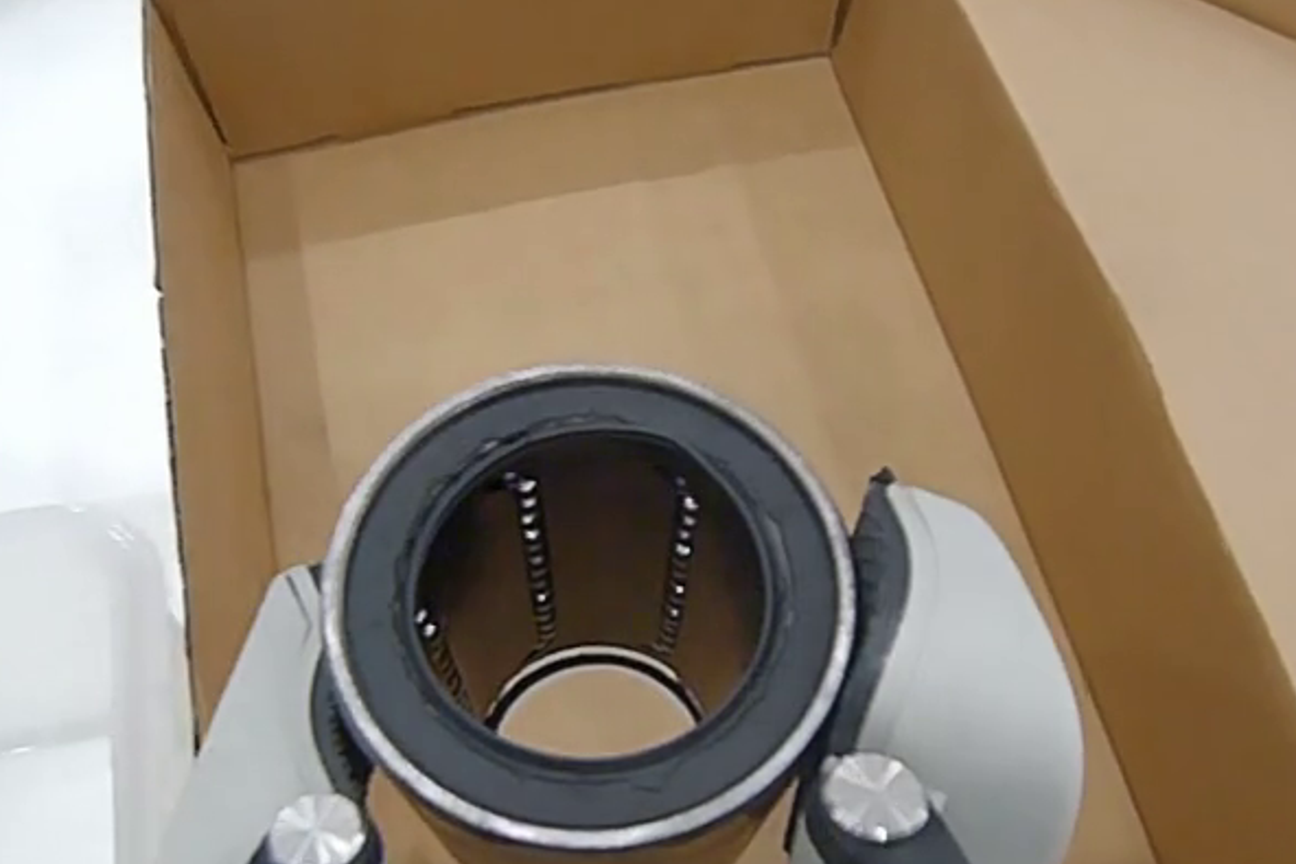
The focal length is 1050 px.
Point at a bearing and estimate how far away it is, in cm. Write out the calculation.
Location: (592, 799)
Endpoints: (420, 811), (768, 429)
Span in pixels = sqrt((768 - 420)**2 + (811 - 429)**2) = 517 px
Physical span ~ 5.2 cm
Distance from the camera = focal length * physical span / span in pixels = 1050 * 5.2 / 517 = 10.6 cm
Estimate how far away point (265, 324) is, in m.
0.312
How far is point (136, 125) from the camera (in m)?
0.346
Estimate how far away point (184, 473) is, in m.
0.225
